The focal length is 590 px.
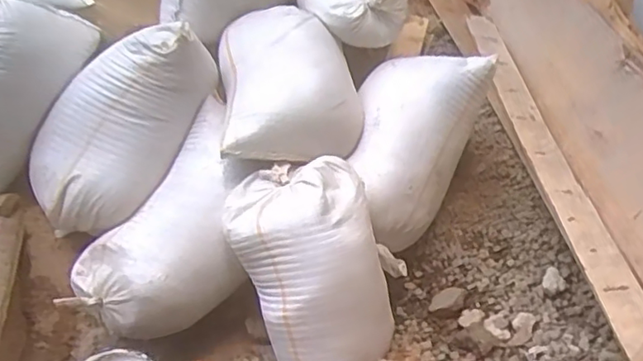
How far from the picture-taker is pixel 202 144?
4.430 feet

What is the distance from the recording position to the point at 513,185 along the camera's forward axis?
1.558 meters

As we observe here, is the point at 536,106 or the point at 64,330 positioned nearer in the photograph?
the point at 64,330

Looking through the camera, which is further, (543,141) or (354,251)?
(543,141)

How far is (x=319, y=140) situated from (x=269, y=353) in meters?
0.522

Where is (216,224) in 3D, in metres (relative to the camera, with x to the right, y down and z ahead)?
(-0.222, 0.095, 1.275)

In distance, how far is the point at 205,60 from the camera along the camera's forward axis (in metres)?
1.370

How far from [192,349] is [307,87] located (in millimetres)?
658

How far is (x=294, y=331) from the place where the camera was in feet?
3.760

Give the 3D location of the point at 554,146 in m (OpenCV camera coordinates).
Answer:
(0.620, -0.091, 1.523)

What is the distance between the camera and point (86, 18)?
4.955ft

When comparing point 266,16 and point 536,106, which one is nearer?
point 266,16

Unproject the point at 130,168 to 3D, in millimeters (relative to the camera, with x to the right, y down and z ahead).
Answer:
(-407, -25, 1311)

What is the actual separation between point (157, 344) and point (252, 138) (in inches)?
20.26

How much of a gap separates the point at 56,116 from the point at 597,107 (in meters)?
1.289

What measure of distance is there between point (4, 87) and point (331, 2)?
742 millimetres

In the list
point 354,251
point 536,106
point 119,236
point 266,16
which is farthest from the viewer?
point 536,106

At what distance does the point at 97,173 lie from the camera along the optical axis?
1.304 metres

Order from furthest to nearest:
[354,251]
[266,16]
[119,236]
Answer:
[266,16] → [119,236] → [354,251]

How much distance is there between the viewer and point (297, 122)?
129.2 centimetres

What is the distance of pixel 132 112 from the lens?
51.61 inches

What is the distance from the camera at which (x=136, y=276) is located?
1229 millimetres

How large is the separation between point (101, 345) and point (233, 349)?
28.5cm
